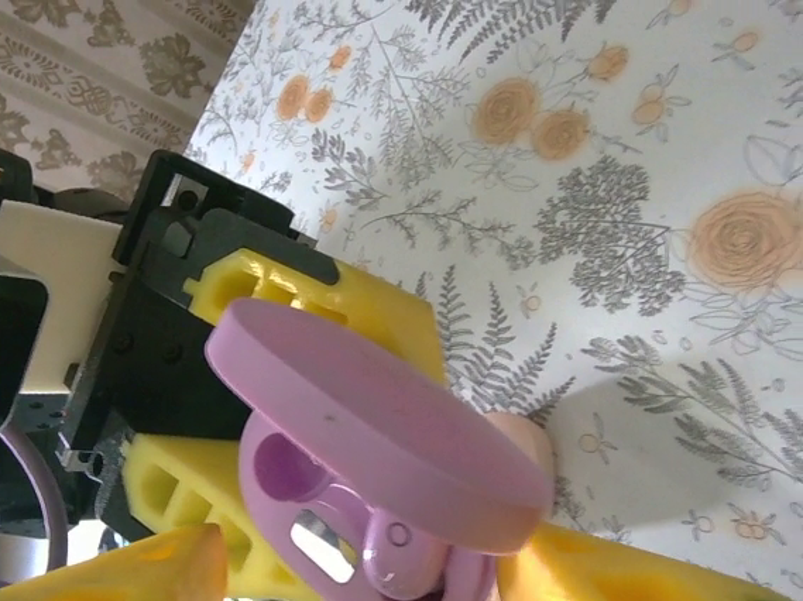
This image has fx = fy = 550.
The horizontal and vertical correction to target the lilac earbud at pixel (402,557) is 0.3 inches right and 0.1 inches down.
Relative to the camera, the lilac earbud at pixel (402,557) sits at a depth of 3.7 inches.
